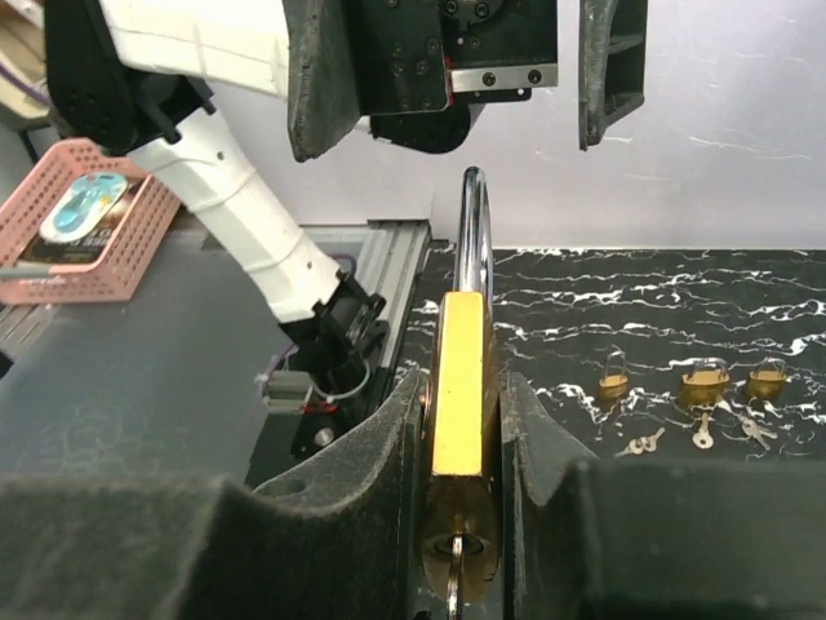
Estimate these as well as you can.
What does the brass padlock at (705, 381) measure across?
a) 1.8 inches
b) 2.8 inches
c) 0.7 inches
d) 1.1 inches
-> a
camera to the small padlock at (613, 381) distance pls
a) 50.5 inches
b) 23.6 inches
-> b
